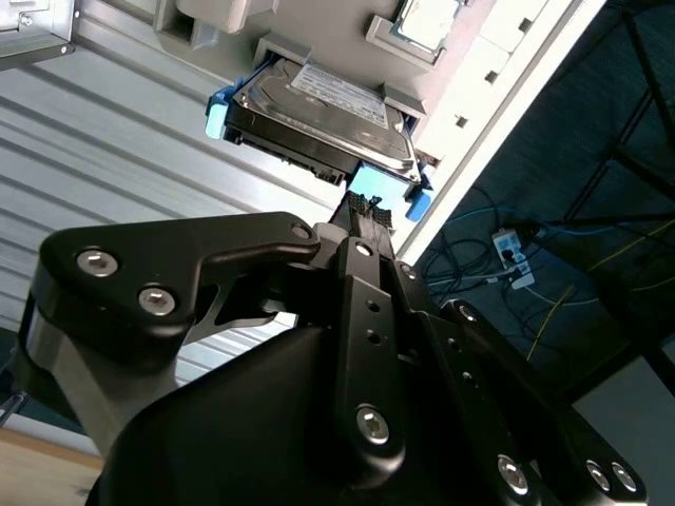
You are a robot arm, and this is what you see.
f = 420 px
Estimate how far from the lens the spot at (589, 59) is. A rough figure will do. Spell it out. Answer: One thousand thirty-two millimetres.
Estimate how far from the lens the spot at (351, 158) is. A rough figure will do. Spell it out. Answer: Two hundred four millimetres.
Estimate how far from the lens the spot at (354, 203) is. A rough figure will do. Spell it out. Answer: One hundred sixty-two millimetres.
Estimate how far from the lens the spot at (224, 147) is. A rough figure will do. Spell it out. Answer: Three hundred sixty-five millimetres.
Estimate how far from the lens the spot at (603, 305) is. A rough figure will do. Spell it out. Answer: One thousand three hundred fifty-eight millimetres.
